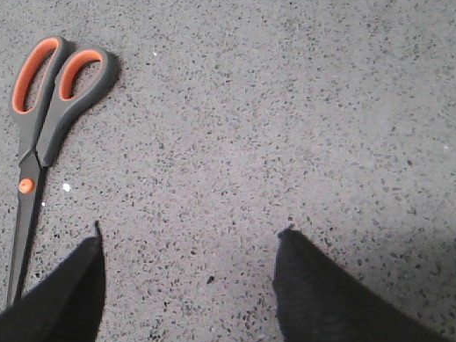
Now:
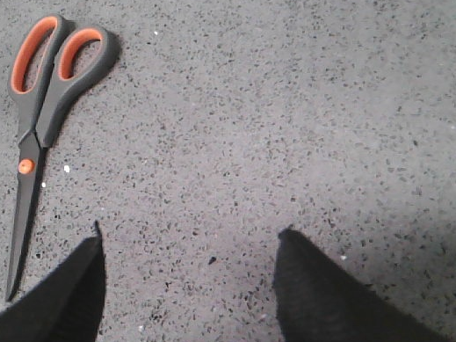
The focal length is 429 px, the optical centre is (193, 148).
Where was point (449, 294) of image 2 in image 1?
[445, 314]
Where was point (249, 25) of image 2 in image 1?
[245, 47]
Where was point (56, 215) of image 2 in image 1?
[56, 235]
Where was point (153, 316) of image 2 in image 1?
[151, 337]
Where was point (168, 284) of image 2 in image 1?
[166, 304]
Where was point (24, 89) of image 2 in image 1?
[25, 109]
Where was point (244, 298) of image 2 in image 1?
[242, 318]
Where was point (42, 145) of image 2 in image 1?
[42, 164]
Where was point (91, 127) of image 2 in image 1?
[91, 146]
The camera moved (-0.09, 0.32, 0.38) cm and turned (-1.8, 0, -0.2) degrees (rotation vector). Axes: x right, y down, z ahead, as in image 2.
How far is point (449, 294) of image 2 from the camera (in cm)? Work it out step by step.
Match in image 1: (445, 314)
Lens distortion: small
Corrected for the turn = (445, 314) rotated by (1.8, 0, 0.2) degrees = (442, 300)
Disparity in x = 442 − 449 = -7 px, too small to triangulate
Depth by eye ≈ 18.8 cm
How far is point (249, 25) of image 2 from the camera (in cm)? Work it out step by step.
Match in image 1: (245, 47)
Lens distortion: small
Corrected for the turn = (245, 47) rotated by (1.8, 0, 0.2) degrees = (246, 33)
Disparity in y = 33 − 25 = 8 px, too small to triangulate
Depth by eye ≈ 28.0 cm
